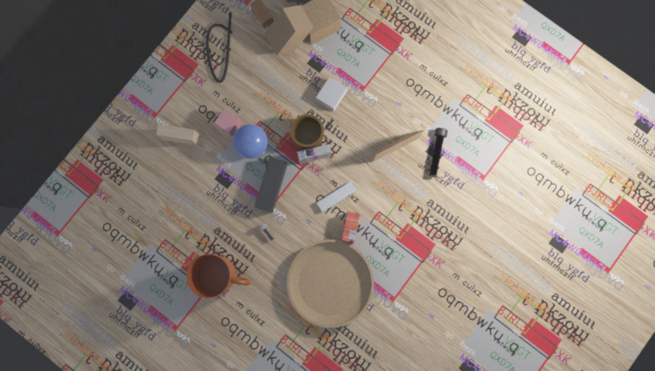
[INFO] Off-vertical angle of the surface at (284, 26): 34°
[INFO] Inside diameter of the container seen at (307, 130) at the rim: 55 mm
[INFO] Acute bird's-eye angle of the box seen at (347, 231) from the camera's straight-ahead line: 13°
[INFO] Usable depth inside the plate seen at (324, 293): 18 mm
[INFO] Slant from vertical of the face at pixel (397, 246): 90°
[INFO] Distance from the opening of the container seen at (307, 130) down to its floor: 36 mm
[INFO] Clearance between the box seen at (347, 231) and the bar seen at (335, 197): 26 mm
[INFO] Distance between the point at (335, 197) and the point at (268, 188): 131 mm
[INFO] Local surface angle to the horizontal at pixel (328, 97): 0°
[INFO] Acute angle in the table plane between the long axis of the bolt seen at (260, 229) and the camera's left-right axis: 50°
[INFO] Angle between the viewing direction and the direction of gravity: 7°
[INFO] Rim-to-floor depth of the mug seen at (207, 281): 84 mm
